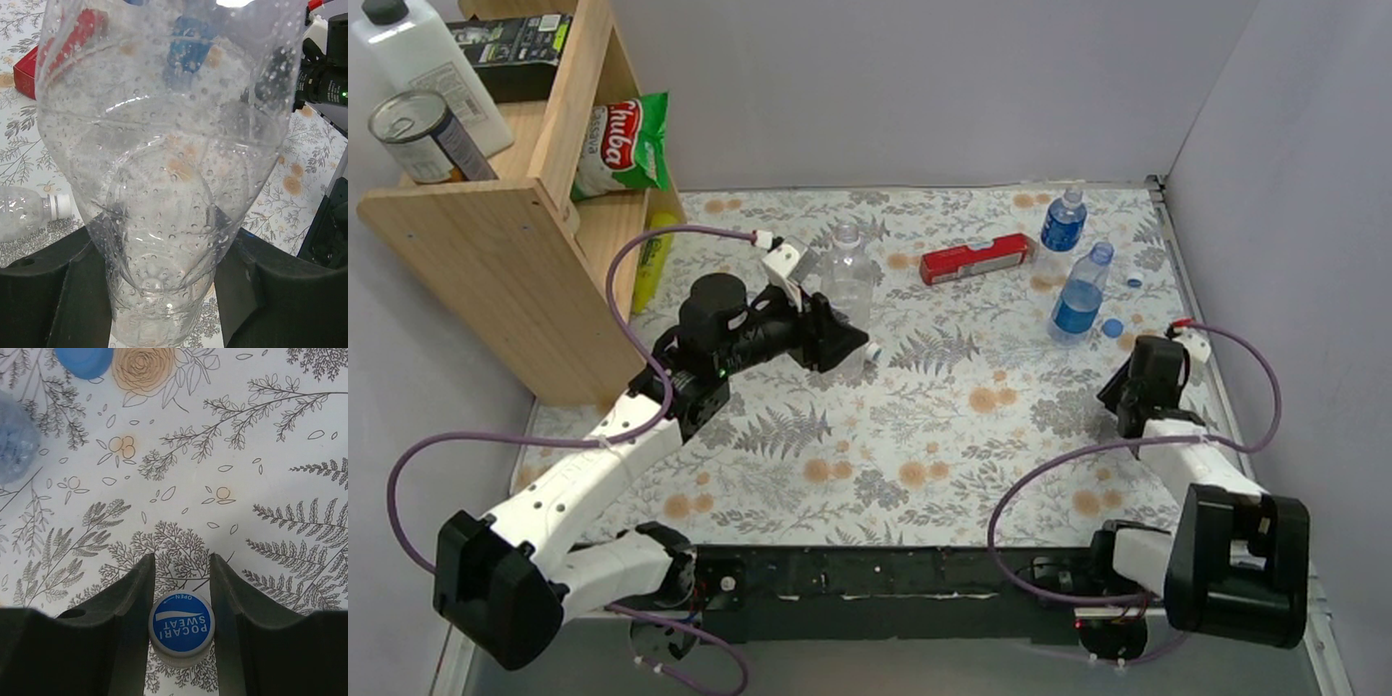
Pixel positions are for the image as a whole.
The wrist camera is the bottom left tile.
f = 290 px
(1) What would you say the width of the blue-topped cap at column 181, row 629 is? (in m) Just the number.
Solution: 0.026
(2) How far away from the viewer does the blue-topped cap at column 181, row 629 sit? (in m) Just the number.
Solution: 0.111
